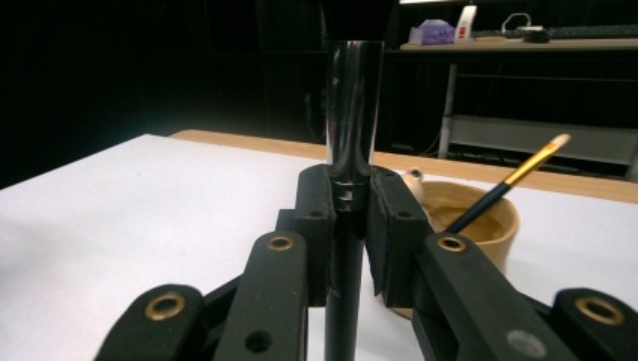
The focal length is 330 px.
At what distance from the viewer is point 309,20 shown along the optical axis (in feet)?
6.223

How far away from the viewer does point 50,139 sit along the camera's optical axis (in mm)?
1083

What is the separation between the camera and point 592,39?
102.2 centimetres

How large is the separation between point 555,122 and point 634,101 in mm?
250

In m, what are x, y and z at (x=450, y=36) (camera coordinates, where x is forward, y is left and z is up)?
(1.130, -0.460, 0.499)

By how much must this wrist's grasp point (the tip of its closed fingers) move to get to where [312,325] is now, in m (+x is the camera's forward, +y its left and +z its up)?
(0.115, 0.013, -0.095)

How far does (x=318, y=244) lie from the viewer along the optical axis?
7.2cm

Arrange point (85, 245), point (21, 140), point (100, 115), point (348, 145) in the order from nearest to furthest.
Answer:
point (348, 145)
point (85, 245)
point (21, 140)
point (100, 115)

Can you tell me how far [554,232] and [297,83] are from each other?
1.477m

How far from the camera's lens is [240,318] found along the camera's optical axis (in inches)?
1.97

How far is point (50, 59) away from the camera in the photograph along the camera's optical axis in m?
1.056

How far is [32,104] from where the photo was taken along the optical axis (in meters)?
1.024

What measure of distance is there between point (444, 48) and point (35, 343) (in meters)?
1.122

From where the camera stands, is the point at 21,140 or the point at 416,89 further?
the point at 416,89

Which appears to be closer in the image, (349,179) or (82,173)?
(349,179)

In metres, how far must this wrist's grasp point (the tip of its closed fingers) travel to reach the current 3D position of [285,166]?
0.369

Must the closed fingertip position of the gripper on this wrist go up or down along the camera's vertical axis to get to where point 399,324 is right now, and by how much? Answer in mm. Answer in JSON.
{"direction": "down", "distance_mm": 92}

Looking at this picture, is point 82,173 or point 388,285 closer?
point 388,285

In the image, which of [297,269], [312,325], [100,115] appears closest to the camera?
[297,269]

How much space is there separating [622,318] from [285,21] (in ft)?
5.571

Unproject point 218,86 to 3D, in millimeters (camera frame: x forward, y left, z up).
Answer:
(1609, 489, 463)

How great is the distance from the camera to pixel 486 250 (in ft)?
0.573

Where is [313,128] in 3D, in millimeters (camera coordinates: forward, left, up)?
(1939, 26, 306)

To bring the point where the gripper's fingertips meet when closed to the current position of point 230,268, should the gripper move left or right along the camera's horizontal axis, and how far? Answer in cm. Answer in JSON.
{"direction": "left", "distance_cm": 8.6}

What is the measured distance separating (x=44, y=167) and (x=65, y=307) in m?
1.088

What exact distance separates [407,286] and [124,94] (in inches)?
59.40

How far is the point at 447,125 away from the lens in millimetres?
1607
